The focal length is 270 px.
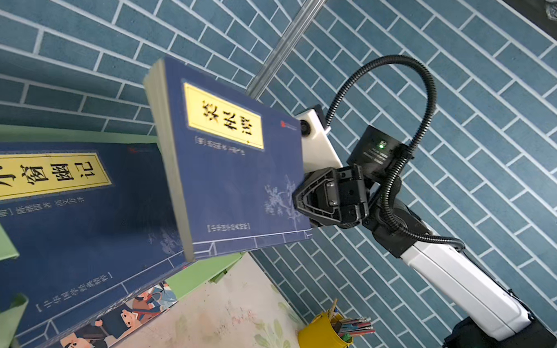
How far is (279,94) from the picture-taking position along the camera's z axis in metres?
0.878

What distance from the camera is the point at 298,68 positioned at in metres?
0.854

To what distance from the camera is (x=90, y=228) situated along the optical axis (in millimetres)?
189

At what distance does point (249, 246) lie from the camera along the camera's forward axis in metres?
0.219

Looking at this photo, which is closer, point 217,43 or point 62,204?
point 62,204

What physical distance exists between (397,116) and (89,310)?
30.38 inches

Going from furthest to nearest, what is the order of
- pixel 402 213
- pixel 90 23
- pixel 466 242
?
pixel 466 242 > pixel 90 23 > pixel 402 213

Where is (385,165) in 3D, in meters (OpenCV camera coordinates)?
(0.137, -0.006, 0.384)

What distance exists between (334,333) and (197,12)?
74.7 cm

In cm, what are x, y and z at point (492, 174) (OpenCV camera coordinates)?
(48.5, 0.9, 70.2)

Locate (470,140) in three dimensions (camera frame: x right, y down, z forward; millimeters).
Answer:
(440, -65, 715)

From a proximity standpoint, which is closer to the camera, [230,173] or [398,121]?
[230,173]

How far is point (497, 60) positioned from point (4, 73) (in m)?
0.918

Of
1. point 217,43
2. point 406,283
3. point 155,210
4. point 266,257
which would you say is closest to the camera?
point 155,210

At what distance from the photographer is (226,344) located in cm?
55.8

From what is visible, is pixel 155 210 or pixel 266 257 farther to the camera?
pixel 266 257

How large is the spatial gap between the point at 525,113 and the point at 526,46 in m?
0.125

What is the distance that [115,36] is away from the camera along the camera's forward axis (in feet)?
1.519

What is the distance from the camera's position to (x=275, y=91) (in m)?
0.883

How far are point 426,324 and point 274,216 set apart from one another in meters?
0.736

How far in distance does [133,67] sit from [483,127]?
2.515ft

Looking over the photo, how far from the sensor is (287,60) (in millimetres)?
865

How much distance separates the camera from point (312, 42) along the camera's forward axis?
83.7 centimetres
